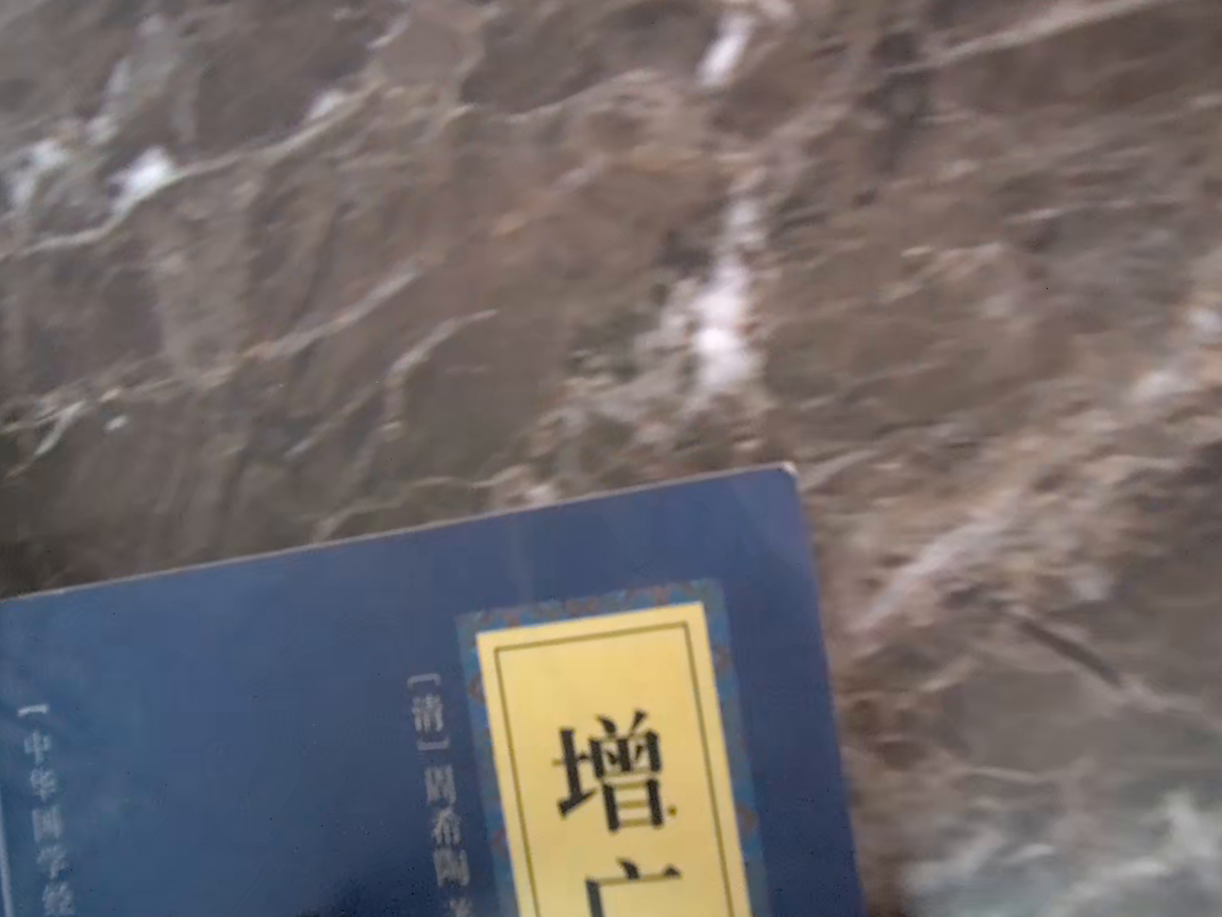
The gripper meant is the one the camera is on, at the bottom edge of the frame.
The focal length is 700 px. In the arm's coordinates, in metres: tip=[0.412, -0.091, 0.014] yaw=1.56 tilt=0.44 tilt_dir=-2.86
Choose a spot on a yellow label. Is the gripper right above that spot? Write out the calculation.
Yellow label: pixel (633, 860)
Where the gripper would land: (585, 906)
Gap right in the image ~ 0.006 m
Gap up in the image ~ 0.008 m
Image right, in the arm's axes = (cos(yaw), sin(yaw)) = (cos(1.56), sin(1.56)) = (0.011, 1.000)
Image up, in the arm's axes = (-sin(yaw), cos(yaw)) = (-1.000, 0.011)
Move = gap right * image right + gap up * image up = 0.006 * (0.011, 1.000) + 0.008 * (-1.000, 0.011) = (-0.008, 0.006) m
Goal = tip + move = (0.412, -0.091) + (-0.008, 0.006) = (0.404, -0.085) m
Length of the move = sqrt((-0.008)**2 + 0.006**2) = 0.010 m
Lined up (within 0.02 m)? 0.010 < 0.02, so yes
